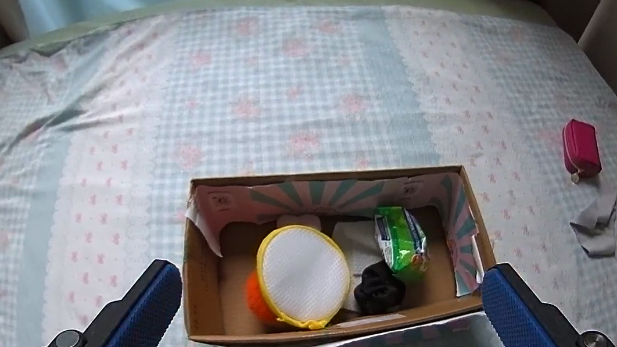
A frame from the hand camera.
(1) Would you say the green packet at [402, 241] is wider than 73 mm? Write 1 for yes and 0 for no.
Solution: 0
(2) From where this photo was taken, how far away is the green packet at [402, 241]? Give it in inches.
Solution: About 15.7 in from the camera.
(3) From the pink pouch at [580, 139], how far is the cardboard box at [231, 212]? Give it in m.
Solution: I'd say 0.583 m.
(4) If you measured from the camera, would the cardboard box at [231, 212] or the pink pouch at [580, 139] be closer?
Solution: The cardboard box is nearer the lens.
